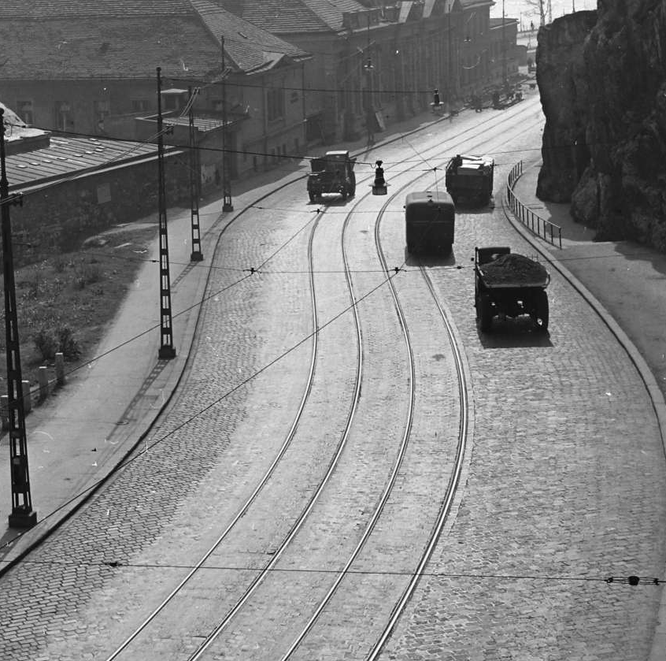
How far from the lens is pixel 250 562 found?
24.4 meters

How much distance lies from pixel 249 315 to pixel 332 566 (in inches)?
738

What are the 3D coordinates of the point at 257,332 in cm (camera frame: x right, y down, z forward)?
(-201, 6, 4028)

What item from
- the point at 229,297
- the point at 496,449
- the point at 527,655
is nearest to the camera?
the point at 527,655

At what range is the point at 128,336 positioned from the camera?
40.4 m

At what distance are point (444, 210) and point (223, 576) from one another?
1068 inches

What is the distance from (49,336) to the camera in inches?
1490

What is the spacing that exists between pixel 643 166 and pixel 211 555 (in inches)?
1231

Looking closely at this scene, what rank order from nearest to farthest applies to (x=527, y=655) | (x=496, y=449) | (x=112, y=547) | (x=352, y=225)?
(x=527, y=655) → (x=112, y=547) → (x=496, y=449) → (x=352, y=225)

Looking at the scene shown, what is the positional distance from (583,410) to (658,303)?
10547mm

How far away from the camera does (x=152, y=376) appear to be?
36377 millimetres

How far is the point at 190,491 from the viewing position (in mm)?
28096

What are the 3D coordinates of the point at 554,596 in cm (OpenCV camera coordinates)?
(326, 390, 2287)

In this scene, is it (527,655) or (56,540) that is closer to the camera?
(527,655)

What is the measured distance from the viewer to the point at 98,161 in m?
59.2

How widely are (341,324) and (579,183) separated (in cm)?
2069

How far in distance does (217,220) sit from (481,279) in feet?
71.2

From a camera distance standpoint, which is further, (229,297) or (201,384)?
(229,297)

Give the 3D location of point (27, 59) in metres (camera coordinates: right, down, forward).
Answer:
(-15.90, -14.06, 76.96)

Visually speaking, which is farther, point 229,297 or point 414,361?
point 229,297

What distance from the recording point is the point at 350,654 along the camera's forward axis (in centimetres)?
2097

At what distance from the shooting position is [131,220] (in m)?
59.6

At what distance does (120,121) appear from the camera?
232 feet
